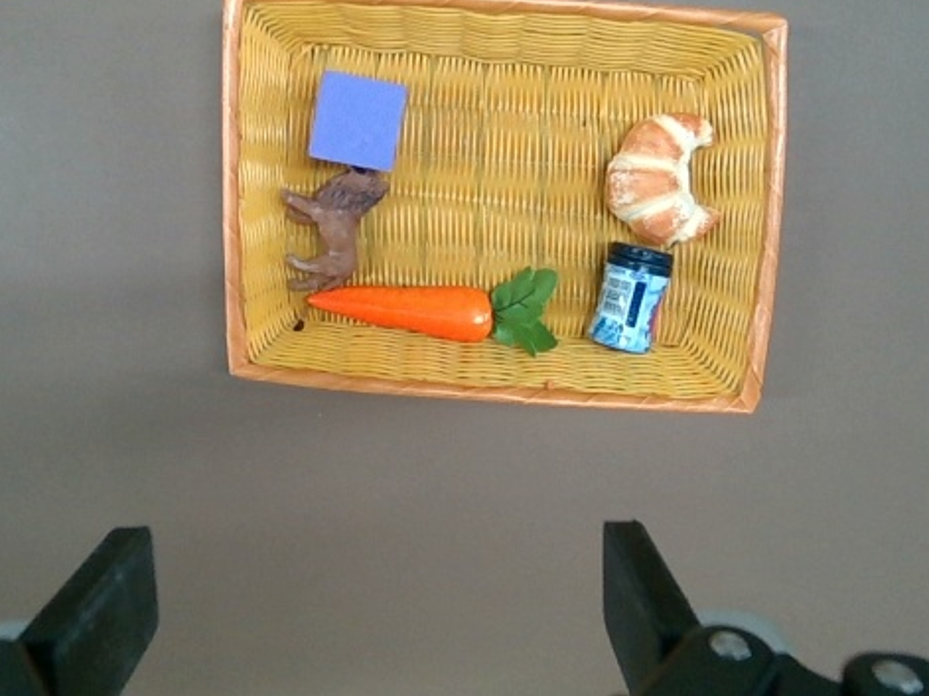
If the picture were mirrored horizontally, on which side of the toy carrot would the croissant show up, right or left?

left

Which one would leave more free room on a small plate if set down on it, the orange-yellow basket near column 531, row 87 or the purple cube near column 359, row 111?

the purple cube

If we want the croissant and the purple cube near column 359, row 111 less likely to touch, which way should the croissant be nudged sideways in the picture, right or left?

right

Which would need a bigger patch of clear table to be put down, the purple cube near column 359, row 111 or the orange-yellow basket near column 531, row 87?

the orange-yellow basket

